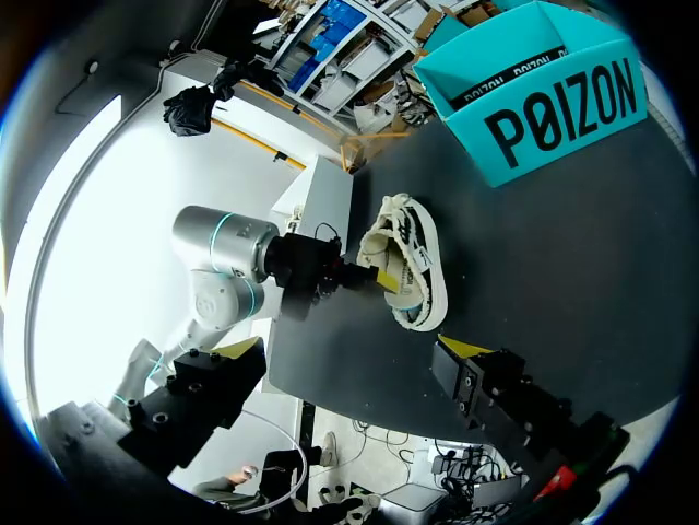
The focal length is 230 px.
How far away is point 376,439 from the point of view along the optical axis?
1.06 m

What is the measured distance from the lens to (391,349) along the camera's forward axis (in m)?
0.37

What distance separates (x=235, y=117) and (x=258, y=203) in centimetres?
102.8

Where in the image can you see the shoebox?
(546, 98)

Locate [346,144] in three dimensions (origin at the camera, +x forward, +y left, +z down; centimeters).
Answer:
(225.4, 4.3, -124.5)

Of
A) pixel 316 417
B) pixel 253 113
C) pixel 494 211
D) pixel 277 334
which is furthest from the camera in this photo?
pixel 253 113

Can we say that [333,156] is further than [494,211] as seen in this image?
Yes

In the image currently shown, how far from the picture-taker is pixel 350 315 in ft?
1.61

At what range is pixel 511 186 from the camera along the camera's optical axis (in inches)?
11.05

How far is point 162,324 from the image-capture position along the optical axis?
3.561ft

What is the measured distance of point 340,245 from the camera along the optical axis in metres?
0.32

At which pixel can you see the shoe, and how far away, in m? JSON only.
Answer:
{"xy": [421, 257], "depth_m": 0.321}

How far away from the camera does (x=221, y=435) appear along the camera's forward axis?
1105 millimetres

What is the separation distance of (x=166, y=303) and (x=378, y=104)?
2.58m

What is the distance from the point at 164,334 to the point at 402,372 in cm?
153.1

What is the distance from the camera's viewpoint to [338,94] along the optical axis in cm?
183.5

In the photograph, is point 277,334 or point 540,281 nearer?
point 540,281

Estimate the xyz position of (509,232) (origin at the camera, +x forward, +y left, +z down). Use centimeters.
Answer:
(26.9, -22.6, -4.0)

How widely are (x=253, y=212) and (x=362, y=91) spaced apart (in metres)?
1.82
